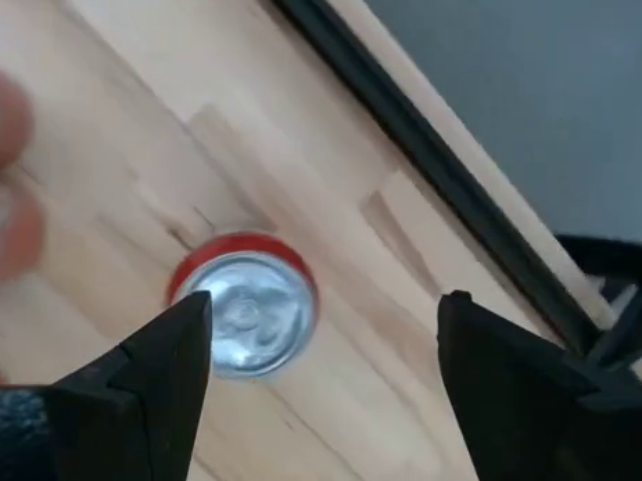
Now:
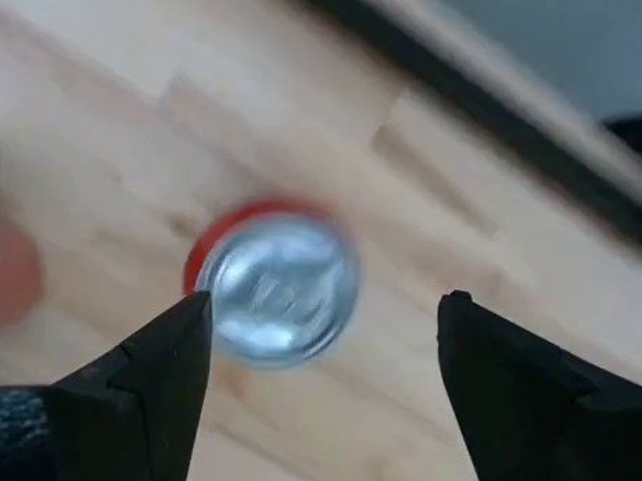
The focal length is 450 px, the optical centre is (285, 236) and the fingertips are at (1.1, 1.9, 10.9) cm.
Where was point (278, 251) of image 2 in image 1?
[253, 280]
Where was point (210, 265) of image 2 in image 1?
[195, 275]
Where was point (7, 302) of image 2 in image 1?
[4, 264]
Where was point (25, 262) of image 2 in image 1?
[31, 230]
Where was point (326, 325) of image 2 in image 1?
[280, 351]
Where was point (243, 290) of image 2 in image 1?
[217, 305]
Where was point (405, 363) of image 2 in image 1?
[338, 400]
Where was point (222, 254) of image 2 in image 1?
[207, 270]
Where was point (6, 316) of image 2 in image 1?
out of view
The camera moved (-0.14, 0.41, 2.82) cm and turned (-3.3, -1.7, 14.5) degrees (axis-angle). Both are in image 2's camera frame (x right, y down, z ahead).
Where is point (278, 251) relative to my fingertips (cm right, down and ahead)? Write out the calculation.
Match in image 1: (253, 280)
Lens distortion: small
Without the rotation = (253, 280) rotated by (3.3, 1.7, -14.5) degrees = (275, 259)
Parallax in y = 259 - 251 = 8 px, too small to triangulate
Depth ≈ 15.5 cm
Right of the camera = (x - centre x) * depth / focal length = (278 - 285) * 15.5 / 450 = -0.2 cm
Down from the camera = (y - centre y) * depth / focal length = (251 - 236) * 15.5 / 450 = 0.5 cm
Offset = (right, down, depth) - fingertips = (-0.2, 0.5, 15.5) - (1.1, 1.9, 10.9) = (-1.3, -1.4, 4.6) cm
Between the fingers? no
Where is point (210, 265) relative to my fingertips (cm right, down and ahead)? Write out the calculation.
Match in image 1: (195, 275)
Lens distortion: small
Without the rotation = (195, 275) rotated by (3.3, 1.7, -14.5) degrees = (218, 269)
Parallax in x = 218 - 210 = 8 px, too small to triangulate
Depth ≈ 15.7 cm
Right of the camera = (x - centre x) * depth / focal length = (210 - 285) * 15.7 / 450 = -2.6 cm
Down from the camera = (y - centre y) * depth / focal length = (265 - 236) * 15.7 / 450 = 1.0 cm
Offset = (right, down, depth) - fingertips = (-2.6, 1.0, 15.7) - (1.1, 1.9, 10.9) = (-3.7, -0.9, 4.8) cm
Between the fingers? no
